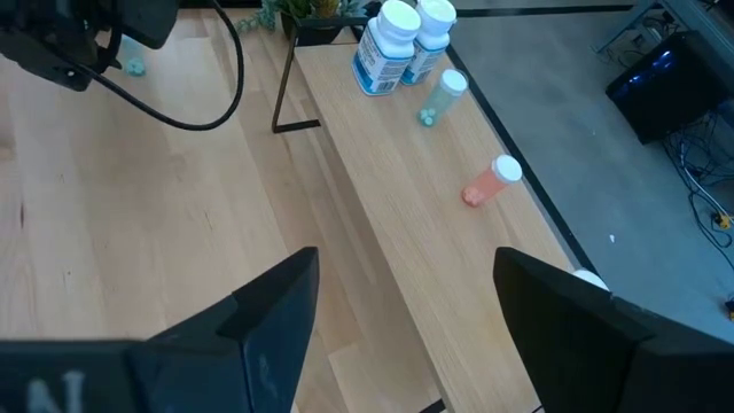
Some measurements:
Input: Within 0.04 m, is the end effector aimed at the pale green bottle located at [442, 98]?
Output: no
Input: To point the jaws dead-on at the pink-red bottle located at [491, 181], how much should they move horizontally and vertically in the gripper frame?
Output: 0.104 m right, 0.046 m down
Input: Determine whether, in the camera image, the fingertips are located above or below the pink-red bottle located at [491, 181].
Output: below
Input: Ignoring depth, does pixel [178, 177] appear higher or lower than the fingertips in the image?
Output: higher
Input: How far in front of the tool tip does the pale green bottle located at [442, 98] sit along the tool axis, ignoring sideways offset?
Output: about 0.280 m
